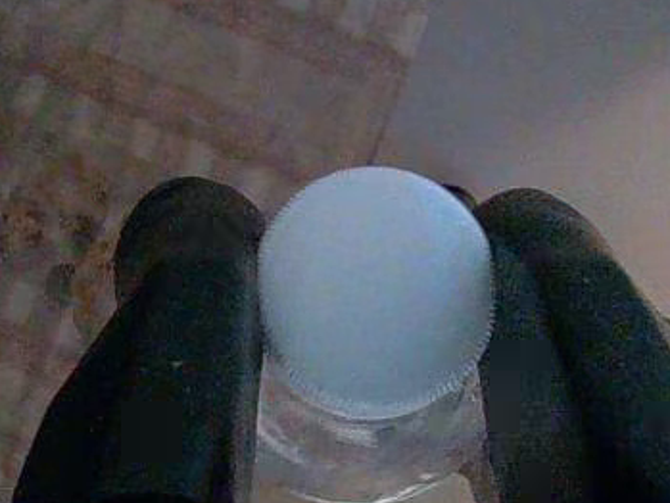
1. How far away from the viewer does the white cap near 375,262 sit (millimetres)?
The camera is 85 millimetres from the white cap near 375,262.
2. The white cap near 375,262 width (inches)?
1.0 inches
